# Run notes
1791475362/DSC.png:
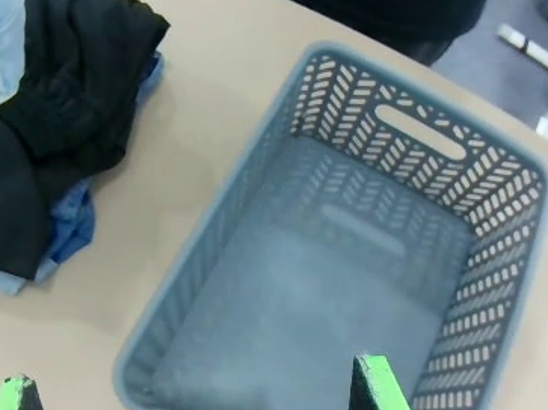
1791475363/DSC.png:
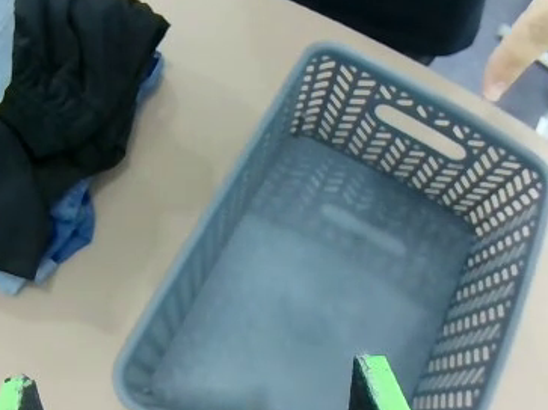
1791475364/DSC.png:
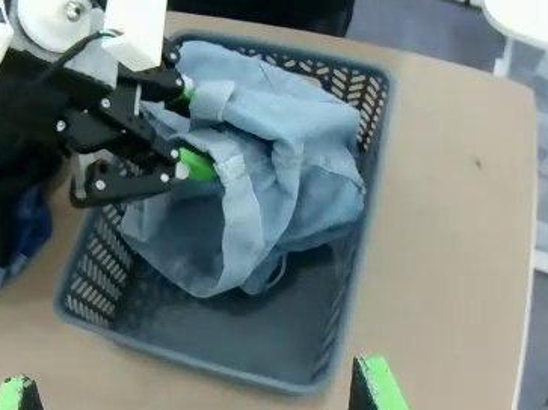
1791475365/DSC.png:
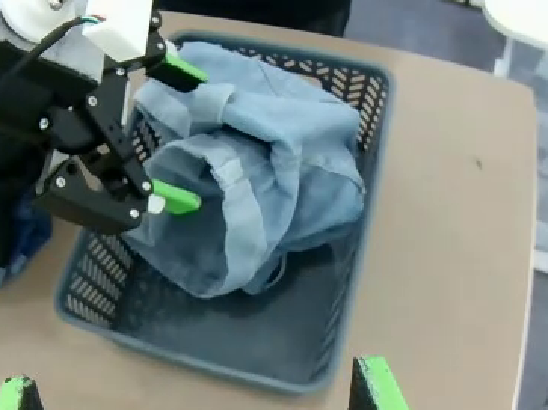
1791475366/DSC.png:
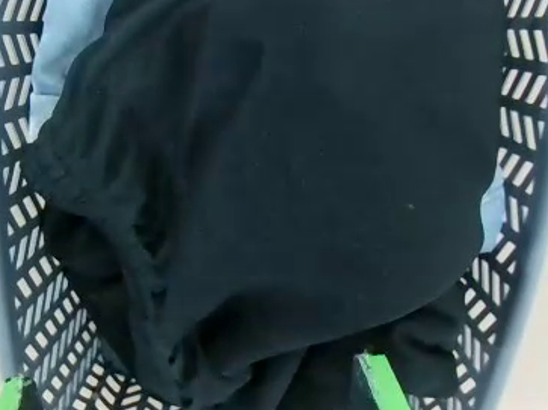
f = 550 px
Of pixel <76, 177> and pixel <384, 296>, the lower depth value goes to pixel <384, 296>.
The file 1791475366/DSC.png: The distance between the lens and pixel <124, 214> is nineteen centimetres.
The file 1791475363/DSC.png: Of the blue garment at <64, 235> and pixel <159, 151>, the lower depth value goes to the blue garment at <64, 235>.
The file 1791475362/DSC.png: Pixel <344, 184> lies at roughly fifty-one centimetres from the camera.
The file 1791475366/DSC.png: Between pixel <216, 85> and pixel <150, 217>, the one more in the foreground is pixel <216, 85>.
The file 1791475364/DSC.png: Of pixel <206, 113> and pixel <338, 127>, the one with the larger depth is pixel <338, 127>.
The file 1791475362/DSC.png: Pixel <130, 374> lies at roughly thirty-two centimetres from the camera.
